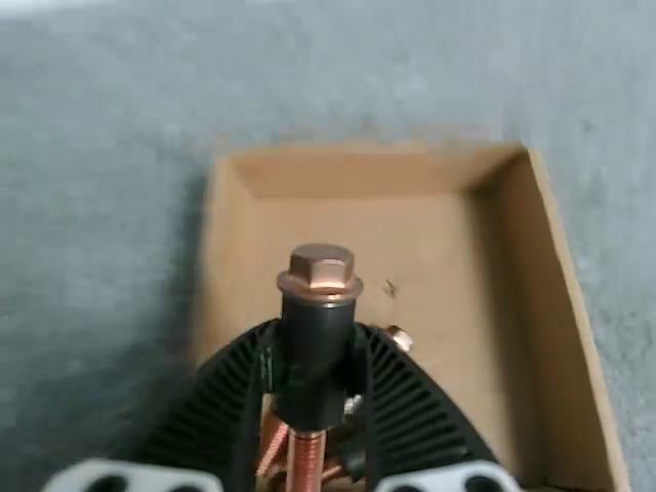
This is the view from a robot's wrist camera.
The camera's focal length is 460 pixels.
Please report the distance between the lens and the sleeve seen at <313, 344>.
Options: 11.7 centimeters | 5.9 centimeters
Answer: 11.7 centimeters
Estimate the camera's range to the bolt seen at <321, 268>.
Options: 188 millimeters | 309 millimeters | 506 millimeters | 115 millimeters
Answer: 115 millimeters
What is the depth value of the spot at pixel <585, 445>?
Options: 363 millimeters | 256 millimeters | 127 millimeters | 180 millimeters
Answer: 180 millimeters
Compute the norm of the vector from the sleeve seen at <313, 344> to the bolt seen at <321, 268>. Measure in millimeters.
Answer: 20 millimeters.
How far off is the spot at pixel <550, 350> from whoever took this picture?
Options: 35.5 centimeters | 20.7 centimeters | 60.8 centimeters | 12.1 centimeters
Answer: 20.7 centimeters
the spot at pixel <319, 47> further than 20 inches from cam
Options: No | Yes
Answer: No
